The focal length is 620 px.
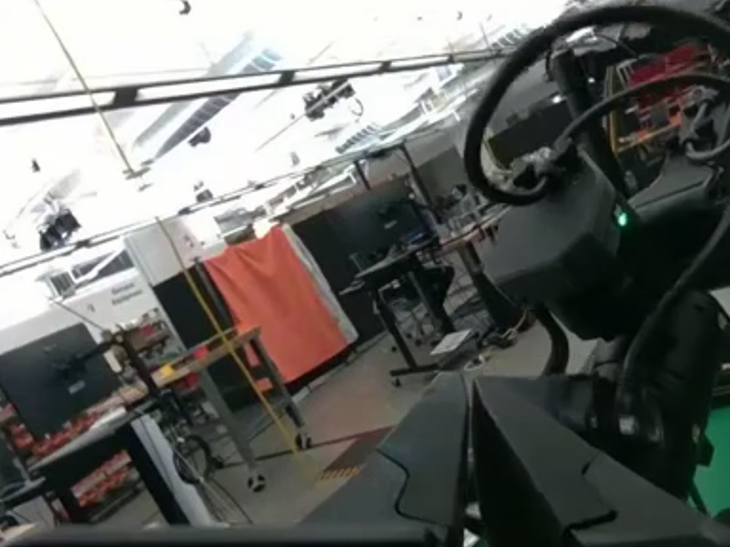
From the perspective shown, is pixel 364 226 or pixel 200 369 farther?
pixel 364 226

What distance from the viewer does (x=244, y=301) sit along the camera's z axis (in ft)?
18.827

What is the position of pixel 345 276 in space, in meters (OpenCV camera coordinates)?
(-0.184, 0.031, 6.076)

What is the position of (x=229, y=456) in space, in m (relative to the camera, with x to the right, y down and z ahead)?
(-0.957, 1.304, 4.414)

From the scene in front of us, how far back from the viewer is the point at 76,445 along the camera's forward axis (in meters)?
3.017

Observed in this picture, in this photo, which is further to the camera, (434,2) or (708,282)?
(434,2)

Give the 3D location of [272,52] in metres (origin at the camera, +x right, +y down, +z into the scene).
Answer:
(-0.694, -1.690, 4.820)

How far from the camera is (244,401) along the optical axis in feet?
15.448

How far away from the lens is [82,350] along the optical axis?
10.594 ft

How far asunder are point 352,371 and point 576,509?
5.743 metres

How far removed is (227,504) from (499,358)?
1960 mm

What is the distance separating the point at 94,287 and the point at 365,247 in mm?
2289

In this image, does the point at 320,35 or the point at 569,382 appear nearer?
the point at 569,382

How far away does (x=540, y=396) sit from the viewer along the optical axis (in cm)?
21.8

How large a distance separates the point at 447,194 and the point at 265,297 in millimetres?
1961

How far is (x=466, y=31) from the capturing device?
563.1 centimetres

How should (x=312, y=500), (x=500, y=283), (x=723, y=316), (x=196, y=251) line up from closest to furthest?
(x=500, y=283), (x=723, y=316), (x=312, y=500), (x=196, y=251)

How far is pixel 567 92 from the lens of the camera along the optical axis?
1.197m

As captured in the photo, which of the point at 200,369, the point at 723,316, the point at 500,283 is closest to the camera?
the point at 500,283

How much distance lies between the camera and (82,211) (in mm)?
5154

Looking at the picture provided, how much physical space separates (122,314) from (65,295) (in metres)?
0.441

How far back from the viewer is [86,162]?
519.6 centimetres

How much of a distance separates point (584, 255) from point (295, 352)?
18.651ft
